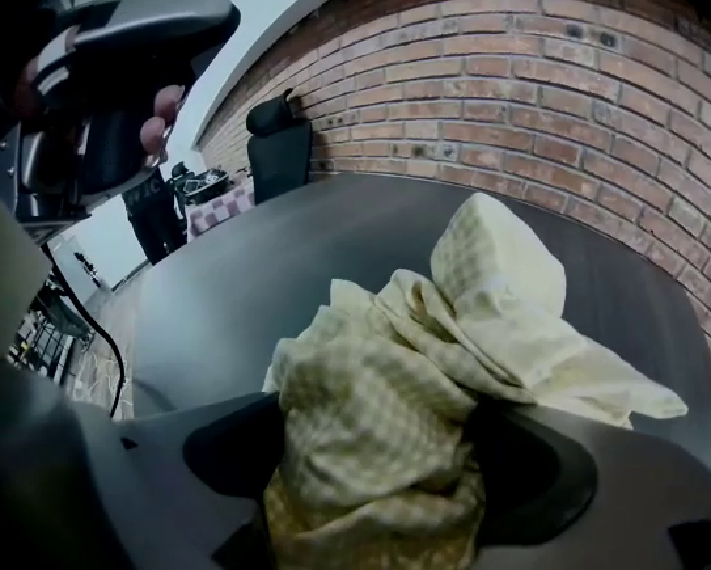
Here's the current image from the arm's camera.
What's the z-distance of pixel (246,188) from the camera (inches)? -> 40.0 in
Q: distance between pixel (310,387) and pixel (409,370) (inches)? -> 1.4 in
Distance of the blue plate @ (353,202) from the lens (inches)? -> The camera can't see the blue plate from here.
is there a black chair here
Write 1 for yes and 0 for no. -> 1
